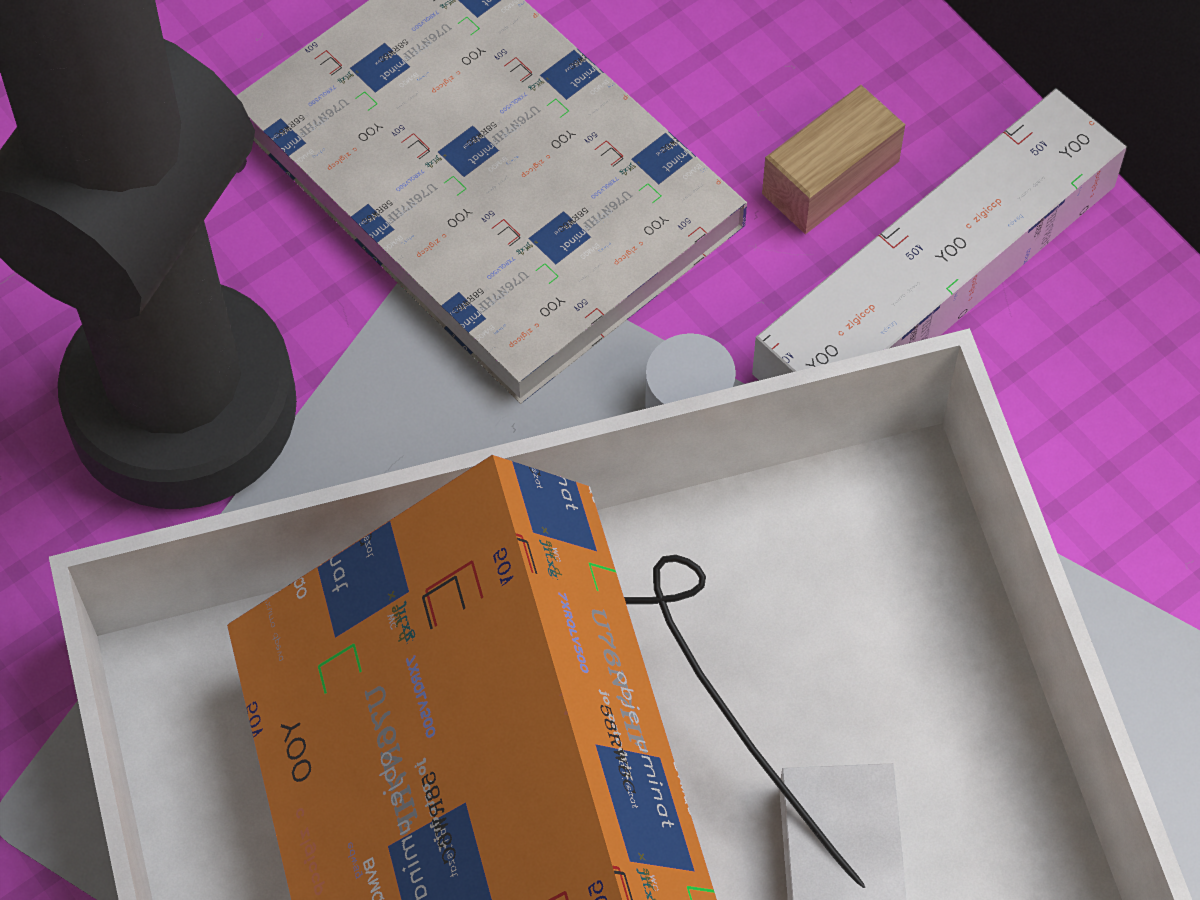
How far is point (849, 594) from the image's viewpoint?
119.6 cm

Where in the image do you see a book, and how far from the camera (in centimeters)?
(492, 175), 127.3 centimeters

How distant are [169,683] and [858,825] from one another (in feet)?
0.99

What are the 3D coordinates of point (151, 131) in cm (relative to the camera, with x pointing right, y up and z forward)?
(-16.5, 11.7, 100.7)

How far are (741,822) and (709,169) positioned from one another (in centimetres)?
31.4

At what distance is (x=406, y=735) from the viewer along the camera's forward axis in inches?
41.91

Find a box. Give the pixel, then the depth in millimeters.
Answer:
(952, 243), 1238 millimeters

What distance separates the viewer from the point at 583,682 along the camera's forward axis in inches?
40.85

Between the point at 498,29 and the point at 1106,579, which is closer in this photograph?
the point at 1106,579

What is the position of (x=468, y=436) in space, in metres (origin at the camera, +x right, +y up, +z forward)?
(-0.059, 0.006, 1.235)

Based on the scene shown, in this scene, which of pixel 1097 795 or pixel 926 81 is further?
pixel 926 81

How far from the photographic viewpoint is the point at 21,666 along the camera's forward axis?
1187 millimetres

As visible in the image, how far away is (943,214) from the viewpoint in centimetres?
124.5

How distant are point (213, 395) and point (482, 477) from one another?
0.17 meters

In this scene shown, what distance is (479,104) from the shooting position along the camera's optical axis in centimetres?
129.1

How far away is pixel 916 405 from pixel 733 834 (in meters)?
0.21

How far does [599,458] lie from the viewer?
1171mm

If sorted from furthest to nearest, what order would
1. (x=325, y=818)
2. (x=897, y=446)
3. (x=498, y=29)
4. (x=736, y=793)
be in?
(x=498, y=29)
(x=897, y=446)
(x=736, y=793)
(x=325, y=818)

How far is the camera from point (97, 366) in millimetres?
1176
